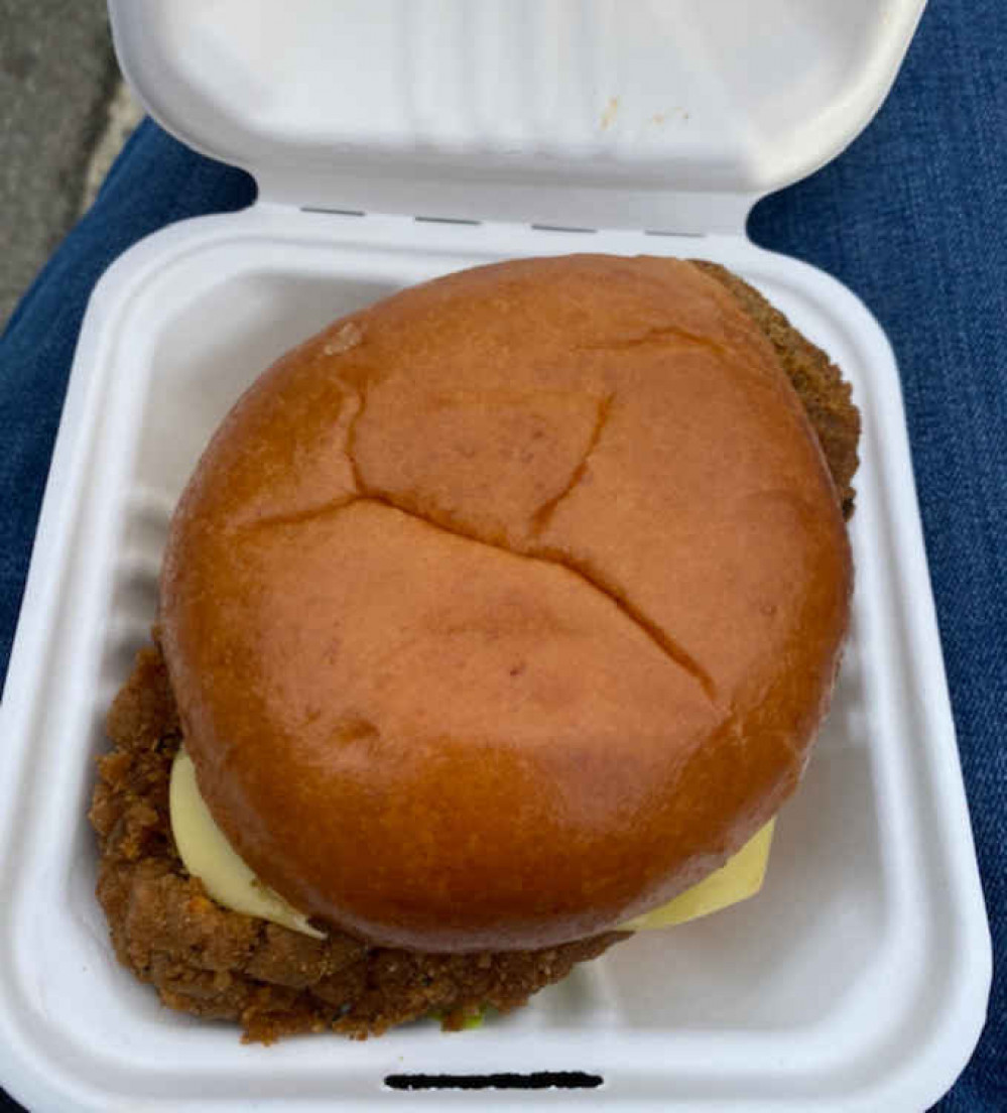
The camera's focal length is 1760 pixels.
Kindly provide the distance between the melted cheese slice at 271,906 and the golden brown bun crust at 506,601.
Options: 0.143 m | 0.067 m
0.067 m
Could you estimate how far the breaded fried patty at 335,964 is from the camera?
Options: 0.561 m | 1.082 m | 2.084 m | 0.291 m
0.291 m
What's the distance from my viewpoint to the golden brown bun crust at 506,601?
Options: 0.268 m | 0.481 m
0.268 m
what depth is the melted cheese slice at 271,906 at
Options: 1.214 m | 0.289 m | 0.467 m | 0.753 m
0.289 m
